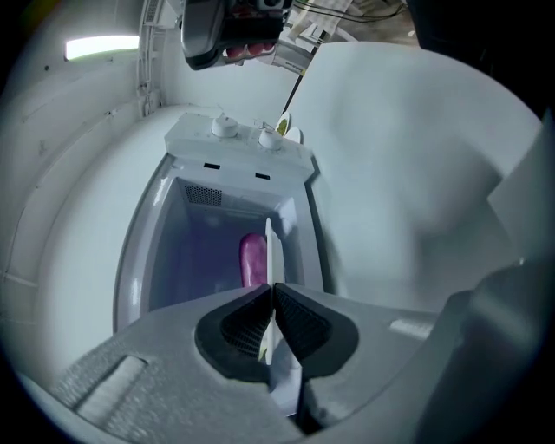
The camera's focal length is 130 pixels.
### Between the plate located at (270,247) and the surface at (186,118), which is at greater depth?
the surface at (186,118)

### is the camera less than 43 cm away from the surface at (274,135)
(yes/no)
yes

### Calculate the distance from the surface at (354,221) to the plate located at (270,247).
11.4 cm

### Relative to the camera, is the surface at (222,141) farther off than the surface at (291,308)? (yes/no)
yes

